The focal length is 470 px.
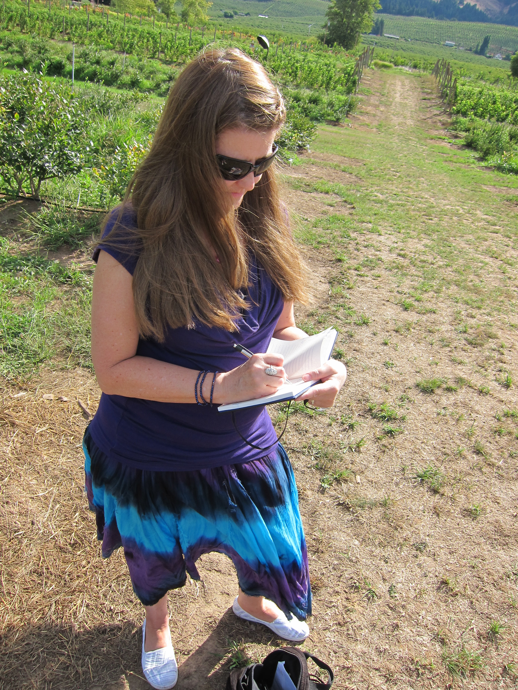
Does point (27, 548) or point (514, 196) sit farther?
point (514, 196)

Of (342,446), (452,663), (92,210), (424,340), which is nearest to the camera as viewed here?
(452,663)

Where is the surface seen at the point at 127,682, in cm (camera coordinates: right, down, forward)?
(-48, 123, 170)

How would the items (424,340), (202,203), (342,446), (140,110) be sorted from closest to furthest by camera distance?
(202,203) < (342,446) < (424,340) < (140,110)

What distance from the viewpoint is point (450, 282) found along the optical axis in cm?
557

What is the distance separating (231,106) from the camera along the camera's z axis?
110 cm

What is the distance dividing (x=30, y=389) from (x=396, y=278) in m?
4.08

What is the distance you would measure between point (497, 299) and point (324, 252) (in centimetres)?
206

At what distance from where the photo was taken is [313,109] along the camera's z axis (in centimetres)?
1584

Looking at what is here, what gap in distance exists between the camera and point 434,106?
24516 millimetres

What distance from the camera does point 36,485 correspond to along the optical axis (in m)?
2.41

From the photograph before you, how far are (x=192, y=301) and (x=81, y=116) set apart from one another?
5456mm

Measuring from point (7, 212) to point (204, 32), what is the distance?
52476mm

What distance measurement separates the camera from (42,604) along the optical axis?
190 cm

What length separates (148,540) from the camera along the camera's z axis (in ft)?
4.58

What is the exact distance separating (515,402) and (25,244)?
4.72 metres

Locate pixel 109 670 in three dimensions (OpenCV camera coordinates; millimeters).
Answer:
(-554, 1206, 1723)

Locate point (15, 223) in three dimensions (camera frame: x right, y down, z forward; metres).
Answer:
(-2.62, -1.31, 5.00)

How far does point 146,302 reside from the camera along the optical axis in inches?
45.8

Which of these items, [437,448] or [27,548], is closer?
[27,548]

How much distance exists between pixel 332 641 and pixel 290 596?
66 cm

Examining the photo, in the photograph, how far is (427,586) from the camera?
7.40 feet

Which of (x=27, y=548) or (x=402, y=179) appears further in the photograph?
(x=402, y=179)
